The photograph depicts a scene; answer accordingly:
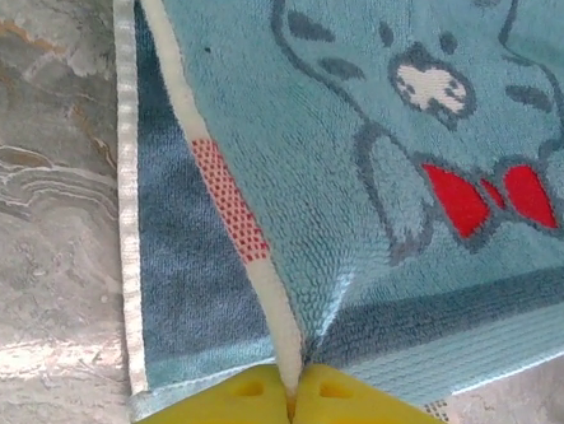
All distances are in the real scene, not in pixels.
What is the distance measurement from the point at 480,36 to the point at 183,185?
0.148m

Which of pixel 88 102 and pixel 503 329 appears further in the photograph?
pixel 88 102

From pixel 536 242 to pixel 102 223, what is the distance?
0.498 feet

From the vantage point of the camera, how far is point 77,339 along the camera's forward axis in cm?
18.0

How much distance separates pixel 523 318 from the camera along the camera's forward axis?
0.468ft

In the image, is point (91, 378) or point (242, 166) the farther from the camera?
point (91, 378)

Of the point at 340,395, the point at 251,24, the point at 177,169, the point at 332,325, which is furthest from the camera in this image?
the point at 177,169

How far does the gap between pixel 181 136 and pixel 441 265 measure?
0.097 meters

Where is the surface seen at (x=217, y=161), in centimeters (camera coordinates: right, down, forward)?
(-1.5, -1.1, 11.2)

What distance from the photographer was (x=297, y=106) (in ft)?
0.462

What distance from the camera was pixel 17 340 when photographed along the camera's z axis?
170 mm

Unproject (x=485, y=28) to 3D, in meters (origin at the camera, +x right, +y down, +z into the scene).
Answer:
(0.093, -0.084, 0.226)

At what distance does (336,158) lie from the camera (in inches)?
5.15

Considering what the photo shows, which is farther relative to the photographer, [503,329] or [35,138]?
[35,138]

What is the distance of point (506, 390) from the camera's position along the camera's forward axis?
1.074 feet

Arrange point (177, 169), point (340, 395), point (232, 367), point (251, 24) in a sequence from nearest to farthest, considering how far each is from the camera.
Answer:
1. point (340, 395)
2. point (251, 24)
3. point (177, 169)
4. point (232, 367)

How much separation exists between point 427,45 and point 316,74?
2.70 inches

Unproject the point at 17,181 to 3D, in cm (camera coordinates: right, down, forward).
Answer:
(-8.5, -1.0, 15.8)

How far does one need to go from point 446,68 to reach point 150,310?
152 millimetres

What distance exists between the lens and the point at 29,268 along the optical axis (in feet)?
0.546

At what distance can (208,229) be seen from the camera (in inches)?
7.58

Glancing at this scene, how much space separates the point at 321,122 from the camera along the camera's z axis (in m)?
0.140

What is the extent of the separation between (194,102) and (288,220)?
3.9cm
